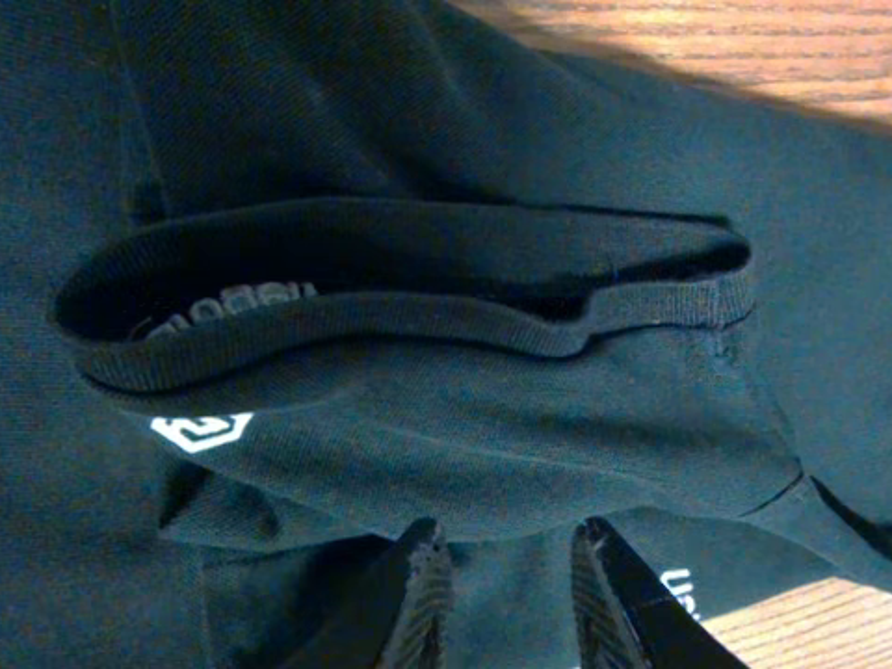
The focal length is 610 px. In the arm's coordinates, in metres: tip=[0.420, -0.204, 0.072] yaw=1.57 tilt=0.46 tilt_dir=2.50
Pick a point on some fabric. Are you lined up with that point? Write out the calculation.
Fabric: pixel (372, 270)
Going straight down, the gripper lands at: (445, 454)
Error right in the picture ≈ -0.017 m
Error up in the picture ≈ 0.045 m
Picture right, in the arm's axes = (cos(yaw), sin(yaw)) = (cos(1.57), sin(1.57)) = (0.001, 1.000)
Picture up, in the arm's axes = (-sin(yaw), cos(yaw)) = (-1.000, 0.001)
Move = error right · picture right + error up · picture up = -0.017 · (0.001, 1.000) + 0.045 · (-1.000, 0.001) = (-0.045, -0.017) m
Goal = tip + move = (0.420, -0.204) + (-0.045, -0.017) = (0.375, -0.221) m
Length of the move = √((-0.045)² + (-0.017)²) = 0.048 m
Lined up (within 0.02 m)? 0.048 ≥ 0.02, so no
